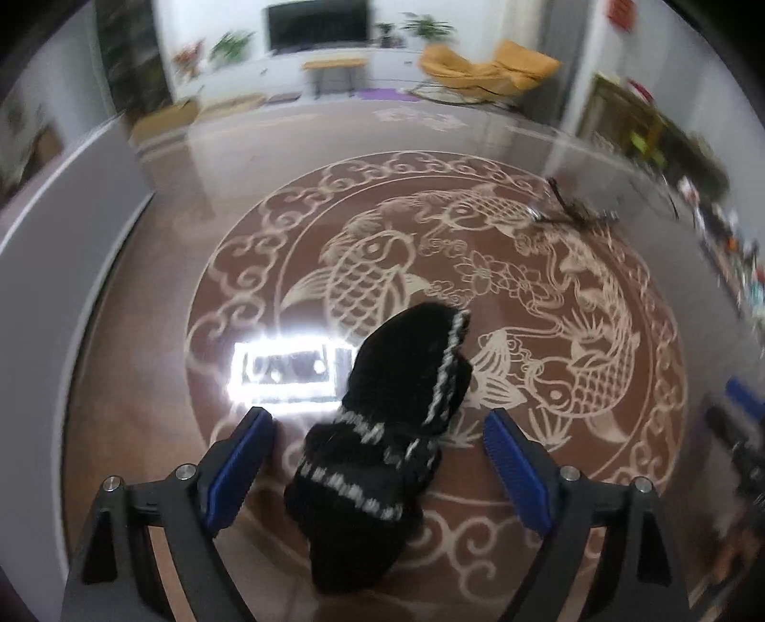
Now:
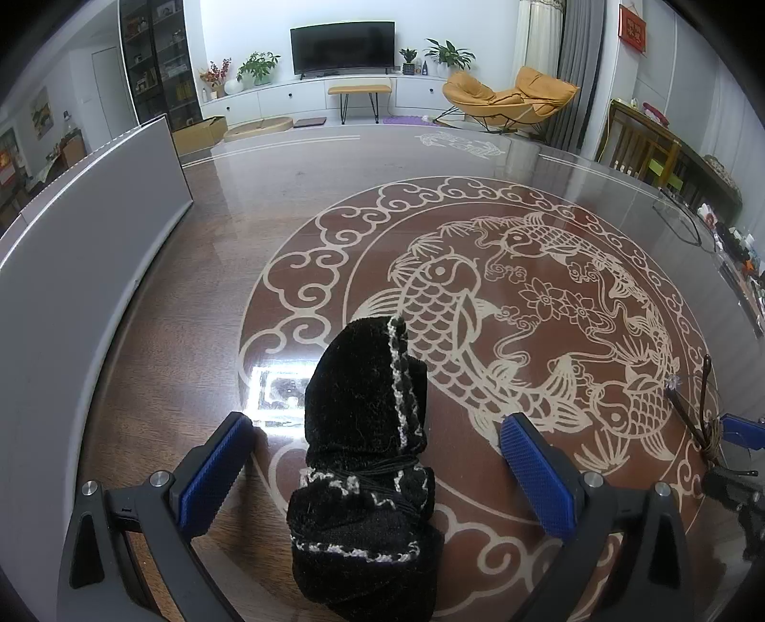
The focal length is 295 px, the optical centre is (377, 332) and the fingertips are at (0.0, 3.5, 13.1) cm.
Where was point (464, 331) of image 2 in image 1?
[391, 307]
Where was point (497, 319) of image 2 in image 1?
[427, 294]
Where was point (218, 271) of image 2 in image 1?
[173, 259]
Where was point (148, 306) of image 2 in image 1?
[113, 298]
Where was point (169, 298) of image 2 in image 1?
[131, 289]
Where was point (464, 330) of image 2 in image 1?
[390, 307]
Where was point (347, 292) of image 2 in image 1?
[282, 274]
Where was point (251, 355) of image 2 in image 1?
[197, 339]
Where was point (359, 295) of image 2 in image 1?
[293, 276]
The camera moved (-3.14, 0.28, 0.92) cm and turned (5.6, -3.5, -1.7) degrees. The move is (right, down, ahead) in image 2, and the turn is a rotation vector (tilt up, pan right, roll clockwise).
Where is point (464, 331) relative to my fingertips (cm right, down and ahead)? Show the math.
Same point in image 1: (391, 307)
Lens distortion: small
Corrected for the turn = (391, 307) rotated by (-5.6, 3.5, 1.7) degrees = (409, 337)
Disparity in x = 409 − 464 = -55 px
Pixels from centre = 409 − 377 = 32 px
Depth = (focal length × move right − pixels from centre × move ahead) / disparity = (295 × (-3.14) − 32 × 0.92) / (-55) = (-926.3 − 29.44) / (-55) = -955.74 / (-55) = 17.4 cm
Right of the camera ≈ 5.4 cm
Down from the camera ≈ 0.0 cm
Offset = (right, down, depth) − fingertips = (5.4, 0.0, 17.4) − (0.0, 3.5, 13.1) = (5.4, -3.5, 4.3) cm
Between the fingers? no
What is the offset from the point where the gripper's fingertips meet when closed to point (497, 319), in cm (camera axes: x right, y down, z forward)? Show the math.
Same point in image 1: (427, 294)
Lens distortion: too large to triangulate
Depth ≈ 17.0 cm
Right of the camera ≈ 7.4 cm
Down from the camera ≈ -0.8 cm
Offset = (right, down, depth) − fingertips = (7.4, -0.8, 17.0) − (0.0, 3.5, 13.1) = (7.4, -4.3, 3.9) cm
Between the fingers? no
